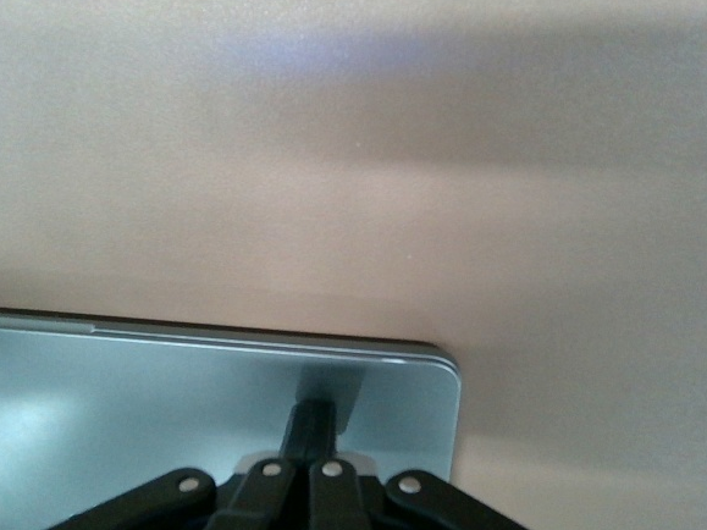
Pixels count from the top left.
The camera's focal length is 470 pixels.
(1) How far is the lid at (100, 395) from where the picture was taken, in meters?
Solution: 0.176
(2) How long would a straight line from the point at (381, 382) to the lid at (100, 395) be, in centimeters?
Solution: 10.7
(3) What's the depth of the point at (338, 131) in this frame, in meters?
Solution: 0.128
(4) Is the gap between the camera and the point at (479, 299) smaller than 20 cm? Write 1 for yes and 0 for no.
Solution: 1
